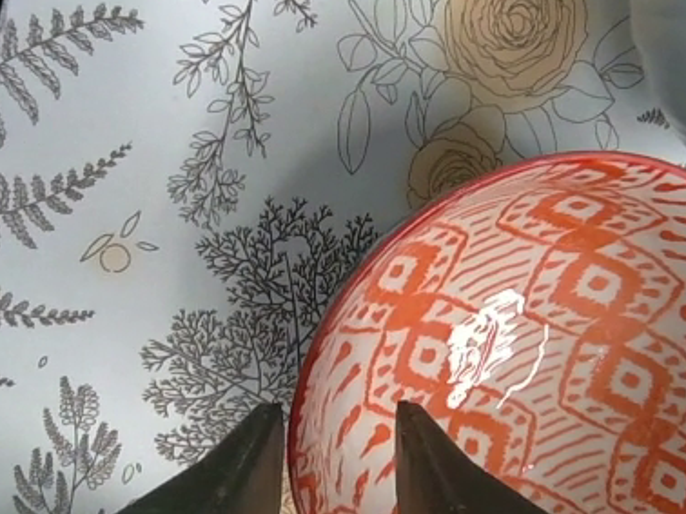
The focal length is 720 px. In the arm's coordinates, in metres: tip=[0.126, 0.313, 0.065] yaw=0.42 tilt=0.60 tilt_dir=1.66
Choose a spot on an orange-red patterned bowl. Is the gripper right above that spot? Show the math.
Orange-red patterned bowl: at (579, 336)
Going straight down, the gripper lands at: (319, 383)
Gap right in the picture: about 0.073 m
Gap up in the picture: about 0.002 m
Picture right, in the arm's axes = (cos(yaw), sin(yaw)) = (cos(0.42), sin(0.42)) = (0.913, 0.408)
Picture up, in the arm's axes = (-sin(yaw), cos(yaw)) = (-0.408, 0.913)
Move = gap right * picture right + gap up * picture up = 0.073 * (0.913, 0.408) + 0.002 * (-0.408, 0.913) = (0.066, 0.032) m
Goal = tip + move = (0.126, 0.313) + (0.066, 0.032) = (0.192, 0.345) m
Length of the move = sqrt(0.066^2 + 0.032^2) = 0.073 m
Lined up (within 0.02 m)? 0.073 >= 0.02, so no
